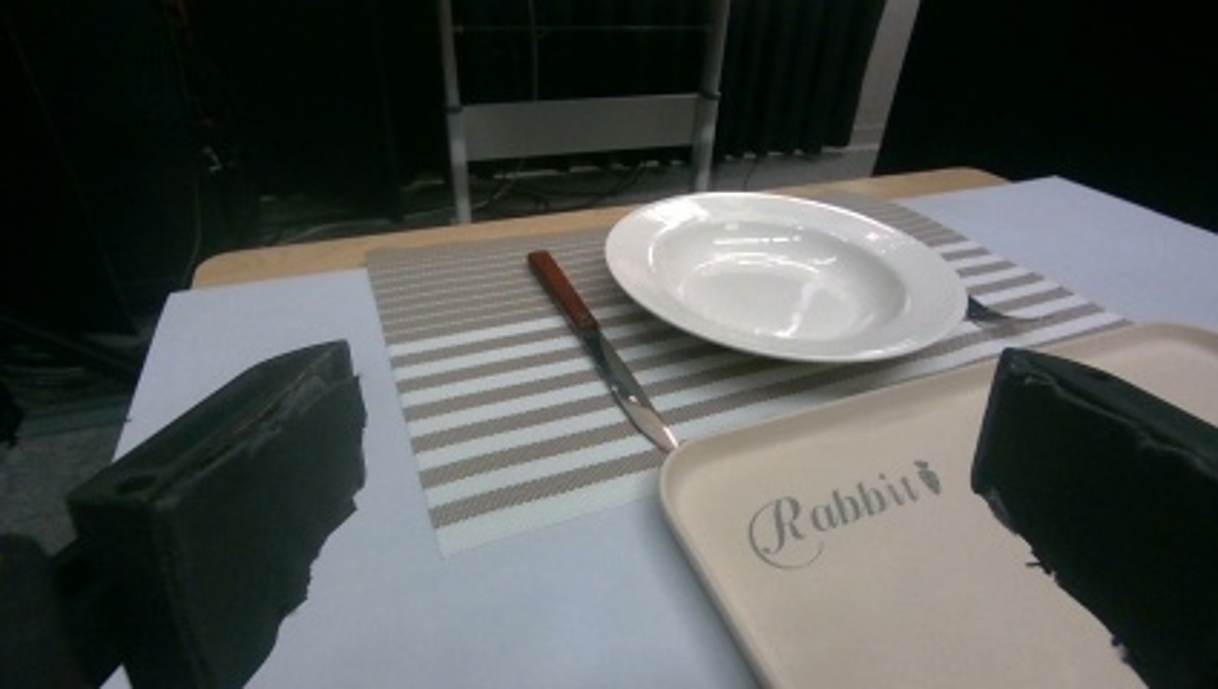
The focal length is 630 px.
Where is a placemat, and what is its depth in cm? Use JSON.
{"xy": [535, 455], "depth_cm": 28.5}
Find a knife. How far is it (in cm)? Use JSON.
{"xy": [627, 391], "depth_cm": 32.0}
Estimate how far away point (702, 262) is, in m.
0.426
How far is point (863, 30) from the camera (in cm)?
244.5
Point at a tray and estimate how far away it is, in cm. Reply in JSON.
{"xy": [877, 589], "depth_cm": 23.1}
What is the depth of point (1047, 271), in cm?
46.4
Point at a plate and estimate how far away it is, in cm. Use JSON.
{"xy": [777, 274], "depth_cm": 42.4}
